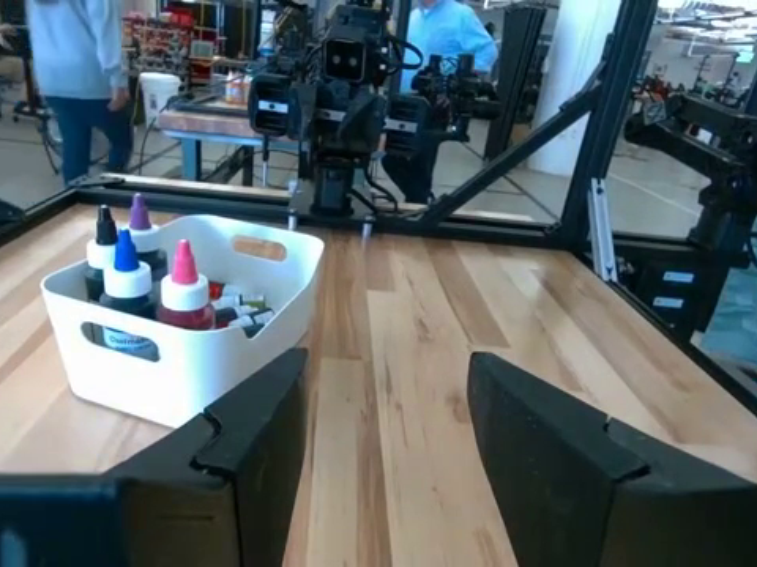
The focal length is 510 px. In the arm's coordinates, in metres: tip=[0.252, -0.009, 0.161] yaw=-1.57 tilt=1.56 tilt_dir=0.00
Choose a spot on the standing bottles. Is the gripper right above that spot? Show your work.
Standing bottles: at (139, 273)
Spot straight below the gripper: below the image
Offset right in the image ≈ -0.140 m
Offset up in the image ≈ 0.206 m
Image right, in the arm's axes = (cos(yaw), sin(yaw)) = (cos(-1.57), sin(-1.57)) = (0.001, -1.000)
Image up, in the arm's axes = (-sin(yaw), cos(yaw)) = (1.000, 0.001)
Move = offset right · image right + offset up · image up = -0.140 · (0.001, -1.000) + 0.206 · (1.000, 0.001) = (0.206, 0.140) m
Target = tip + move = (0.252, -0.009) + (0.206, 0.140) = (0.458, 0.131) m
Distance to move = √(0.206² + 0.140²) = 0.249 m
Lined up (within 0.02 m)? 0.249 ≥ 0.02, so no
